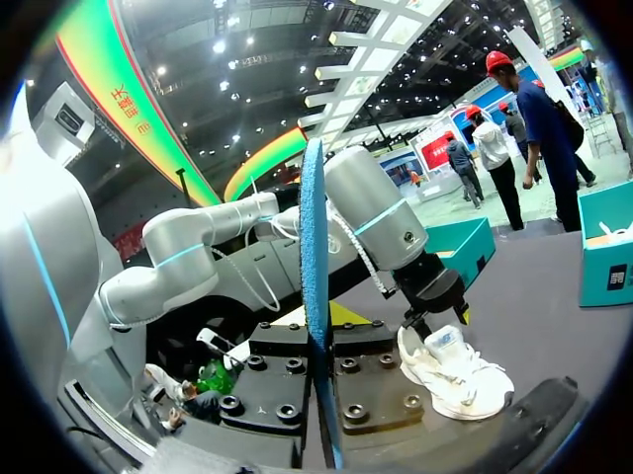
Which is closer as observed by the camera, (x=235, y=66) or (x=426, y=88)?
(x=235, y=66)

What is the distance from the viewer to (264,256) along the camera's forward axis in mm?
2575

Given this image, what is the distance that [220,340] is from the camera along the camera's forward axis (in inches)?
66.32

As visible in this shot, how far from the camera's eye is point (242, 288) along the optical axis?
251.9cm

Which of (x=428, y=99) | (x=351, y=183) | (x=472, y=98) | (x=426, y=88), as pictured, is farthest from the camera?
(x=428, y=99)

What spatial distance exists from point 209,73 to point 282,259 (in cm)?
472.4

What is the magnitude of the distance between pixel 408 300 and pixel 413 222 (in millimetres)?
126

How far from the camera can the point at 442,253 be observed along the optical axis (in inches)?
33.98

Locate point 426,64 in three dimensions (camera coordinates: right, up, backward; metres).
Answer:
(3.784, 5.727, -4.943)

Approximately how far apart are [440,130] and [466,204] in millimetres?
3597

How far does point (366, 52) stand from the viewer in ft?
14.577

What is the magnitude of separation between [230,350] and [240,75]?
573.5 cm

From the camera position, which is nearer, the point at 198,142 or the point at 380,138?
the point at 198,142

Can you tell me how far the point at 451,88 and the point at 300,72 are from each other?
620.7cm

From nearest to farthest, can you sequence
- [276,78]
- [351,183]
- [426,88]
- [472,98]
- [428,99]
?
1. [351,183]
2. [276,78]
3. [472,98]
4. [426,88]
5. [428,99]

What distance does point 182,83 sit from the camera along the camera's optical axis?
3.310 metres

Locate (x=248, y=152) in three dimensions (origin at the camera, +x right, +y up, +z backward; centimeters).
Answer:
(-238.9, 256.4, -655.0)

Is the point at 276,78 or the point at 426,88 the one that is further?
the point at 426,88

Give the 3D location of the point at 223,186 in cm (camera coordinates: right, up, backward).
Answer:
(-314.1, 136.5, -628.2)

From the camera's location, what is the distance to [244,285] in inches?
99.64

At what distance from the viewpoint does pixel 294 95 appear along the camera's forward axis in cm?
559.8

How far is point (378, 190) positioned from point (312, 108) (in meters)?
7.381

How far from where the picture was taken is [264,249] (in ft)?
8.478
